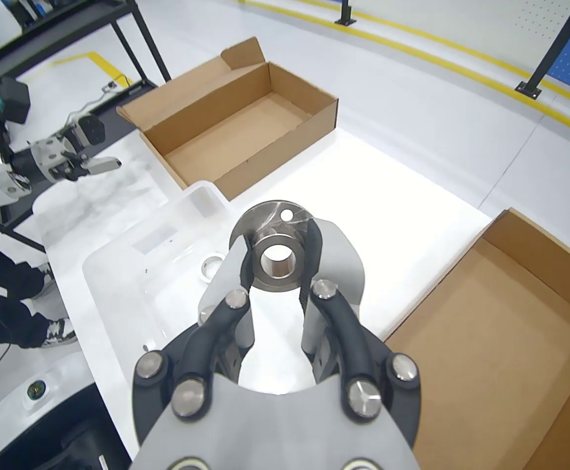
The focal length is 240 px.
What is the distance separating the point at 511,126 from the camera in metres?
1.161

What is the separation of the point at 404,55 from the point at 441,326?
188.5 centimetres

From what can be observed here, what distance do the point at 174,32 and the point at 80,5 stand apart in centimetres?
158.2

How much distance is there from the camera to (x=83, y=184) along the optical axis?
19.51 inches

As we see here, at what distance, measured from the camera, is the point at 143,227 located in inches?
12.96

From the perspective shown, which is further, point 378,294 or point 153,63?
point 153,63

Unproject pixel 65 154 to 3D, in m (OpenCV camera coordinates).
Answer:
(-0.356, -0.128, 0.363)

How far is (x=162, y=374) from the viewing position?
67 millimetres

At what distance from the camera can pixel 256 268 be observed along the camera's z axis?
0.124 metres

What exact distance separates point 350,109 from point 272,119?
1032 millimetres

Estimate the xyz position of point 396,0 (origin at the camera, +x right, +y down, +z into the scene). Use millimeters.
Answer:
(718, -1497, 1362)

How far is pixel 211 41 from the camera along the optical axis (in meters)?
1.851

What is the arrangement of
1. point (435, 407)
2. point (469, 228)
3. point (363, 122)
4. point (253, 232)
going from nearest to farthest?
point (253, 232)
point (435, 407)
point (469, 228)
point (363, 122)

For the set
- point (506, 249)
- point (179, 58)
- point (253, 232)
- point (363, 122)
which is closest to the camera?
point (253, 232)

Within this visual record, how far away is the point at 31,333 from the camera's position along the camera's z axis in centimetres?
72.6

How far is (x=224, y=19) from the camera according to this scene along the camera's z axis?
6.677 ft

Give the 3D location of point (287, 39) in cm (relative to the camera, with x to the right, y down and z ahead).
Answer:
(1.0, -150.4, 173.1)

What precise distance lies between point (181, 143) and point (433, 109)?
139.4 cm

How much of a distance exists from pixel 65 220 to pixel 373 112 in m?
1.421

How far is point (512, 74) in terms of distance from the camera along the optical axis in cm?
125.4

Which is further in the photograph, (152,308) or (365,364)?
(152,308)

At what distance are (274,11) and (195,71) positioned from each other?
6.613 feet

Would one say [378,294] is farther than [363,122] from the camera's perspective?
No
